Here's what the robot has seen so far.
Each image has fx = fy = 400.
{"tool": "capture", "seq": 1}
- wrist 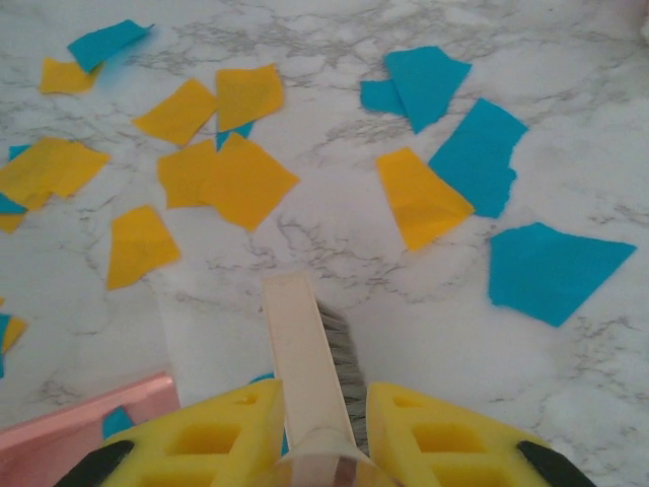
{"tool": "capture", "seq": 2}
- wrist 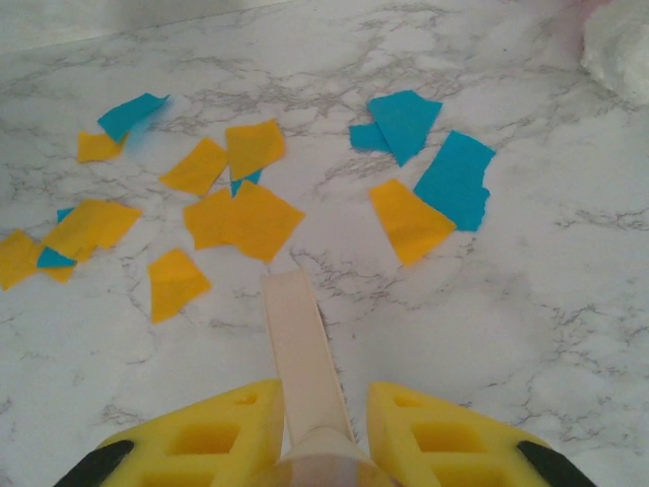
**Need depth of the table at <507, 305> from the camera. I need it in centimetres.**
28.8 cm.

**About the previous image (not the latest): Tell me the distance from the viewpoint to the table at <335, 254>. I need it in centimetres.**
26.7 cm.

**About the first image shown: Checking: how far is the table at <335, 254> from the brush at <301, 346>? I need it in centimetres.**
12.0 cm.

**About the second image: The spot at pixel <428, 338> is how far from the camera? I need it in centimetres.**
28.4 cm.

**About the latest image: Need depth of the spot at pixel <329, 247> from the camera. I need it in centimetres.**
32.5 cm.

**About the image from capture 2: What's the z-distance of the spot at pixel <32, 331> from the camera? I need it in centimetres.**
32.4 cm.

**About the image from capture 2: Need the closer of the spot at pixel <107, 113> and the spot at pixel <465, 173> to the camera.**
The spot at pixel <465, 173>.

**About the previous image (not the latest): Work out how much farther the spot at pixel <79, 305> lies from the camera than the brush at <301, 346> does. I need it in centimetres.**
11.3 cm.

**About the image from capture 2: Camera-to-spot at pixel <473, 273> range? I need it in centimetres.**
30.1 cm.

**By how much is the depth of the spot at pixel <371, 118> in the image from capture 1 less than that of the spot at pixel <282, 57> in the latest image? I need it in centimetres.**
12.4 cm.

